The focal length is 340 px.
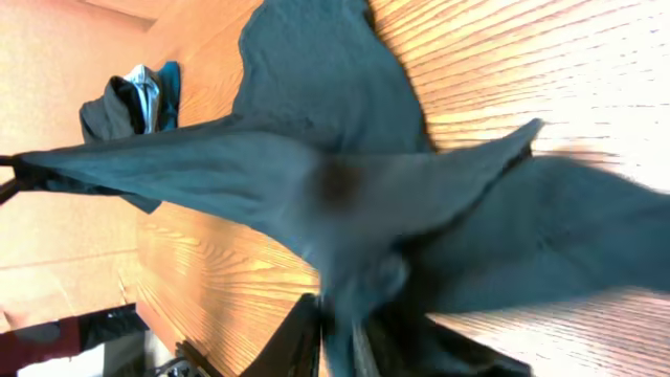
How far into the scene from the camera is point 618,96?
0.190m

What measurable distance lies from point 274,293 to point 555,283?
12.87 inches

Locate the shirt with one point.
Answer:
[345,179]

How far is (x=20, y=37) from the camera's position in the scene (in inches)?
31.21

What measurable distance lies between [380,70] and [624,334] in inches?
10.06

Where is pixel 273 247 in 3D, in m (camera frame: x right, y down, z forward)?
(-0.076, 0.079, 0.445)

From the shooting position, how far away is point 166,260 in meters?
0.771

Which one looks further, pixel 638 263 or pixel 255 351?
pixel 255 351

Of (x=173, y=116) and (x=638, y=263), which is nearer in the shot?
(x=638, y=263)

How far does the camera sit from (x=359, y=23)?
32.9cm

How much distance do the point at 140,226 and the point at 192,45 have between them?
21.33 inches

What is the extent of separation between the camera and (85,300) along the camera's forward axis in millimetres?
911

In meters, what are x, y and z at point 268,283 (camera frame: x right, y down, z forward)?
(-0.085, 0.129, 0.454)

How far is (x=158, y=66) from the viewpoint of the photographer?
2.839 feet

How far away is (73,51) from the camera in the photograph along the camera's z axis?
864 millimetres

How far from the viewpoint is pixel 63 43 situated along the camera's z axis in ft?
2.781

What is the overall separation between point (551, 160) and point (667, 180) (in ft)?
0.174

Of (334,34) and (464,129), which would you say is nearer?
(464,129)
